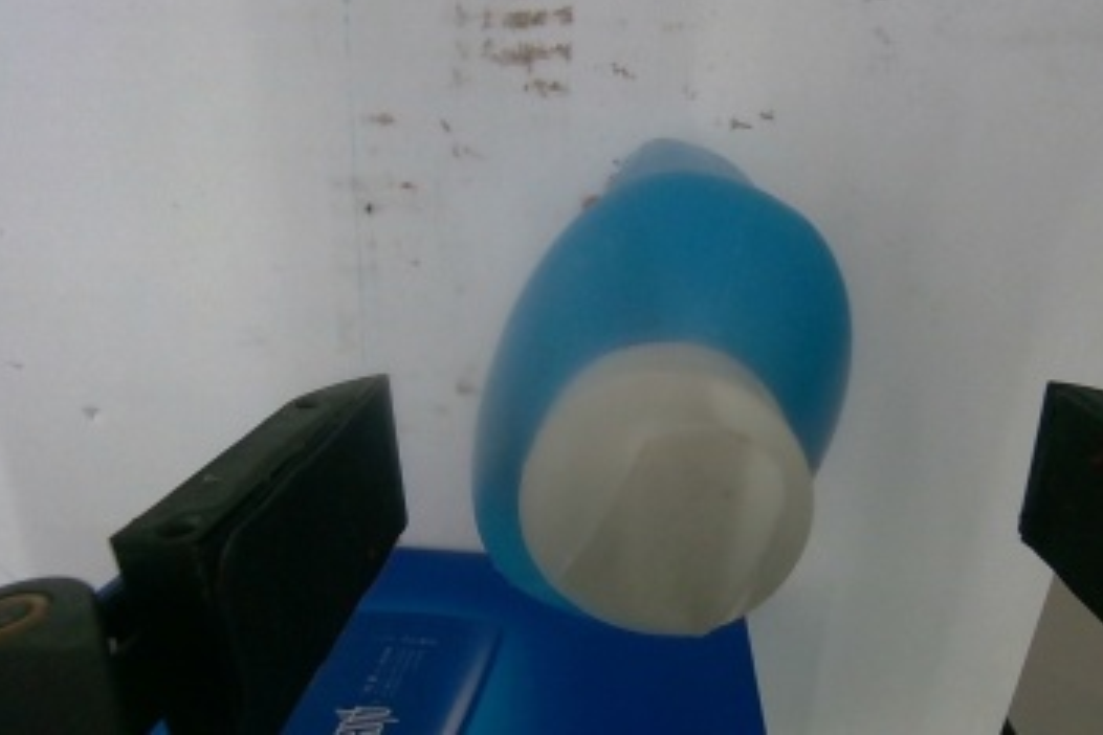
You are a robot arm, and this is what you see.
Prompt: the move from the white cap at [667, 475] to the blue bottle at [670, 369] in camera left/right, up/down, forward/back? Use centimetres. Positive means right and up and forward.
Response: 0.1, 1.0, 0.9

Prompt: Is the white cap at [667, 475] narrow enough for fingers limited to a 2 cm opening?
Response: Nope.

